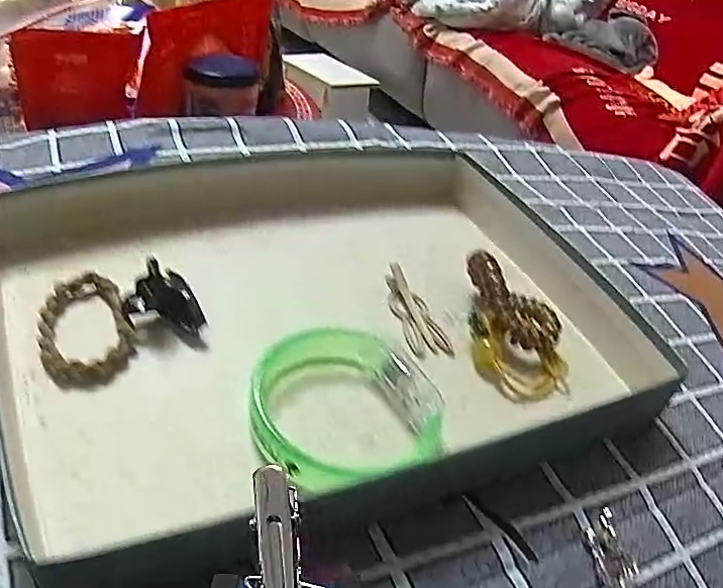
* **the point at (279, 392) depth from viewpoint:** 0.244 metres.
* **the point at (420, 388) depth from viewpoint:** 0.244 metres.
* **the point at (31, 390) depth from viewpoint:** 0.221 metres.
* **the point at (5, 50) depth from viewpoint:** 0.653 metres.
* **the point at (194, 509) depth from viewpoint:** 0.196 metres.
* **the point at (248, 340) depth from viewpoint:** 0.266 metres.
